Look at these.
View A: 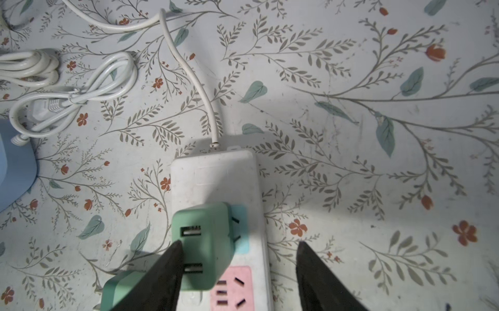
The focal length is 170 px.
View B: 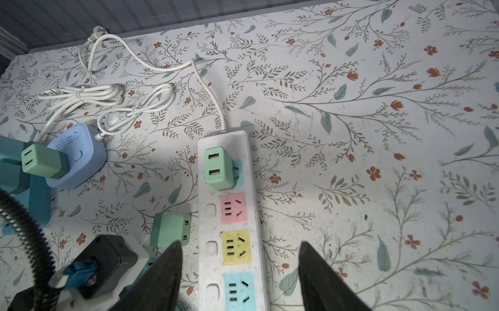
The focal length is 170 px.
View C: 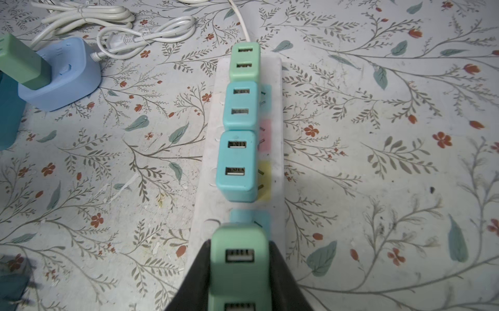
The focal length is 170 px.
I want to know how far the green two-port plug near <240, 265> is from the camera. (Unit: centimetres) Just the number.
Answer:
7.4
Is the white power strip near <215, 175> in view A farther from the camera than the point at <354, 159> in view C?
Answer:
no
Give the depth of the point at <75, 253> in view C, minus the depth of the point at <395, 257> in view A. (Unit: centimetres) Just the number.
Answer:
3.6
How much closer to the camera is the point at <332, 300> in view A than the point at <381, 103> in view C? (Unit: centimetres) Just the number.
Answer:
14.4
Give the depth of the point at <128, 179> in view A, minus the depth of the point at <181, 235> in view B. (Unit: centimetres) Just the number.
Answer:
-3.6
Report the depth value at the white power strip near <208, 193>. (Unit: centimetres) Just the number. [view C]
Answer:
15.6
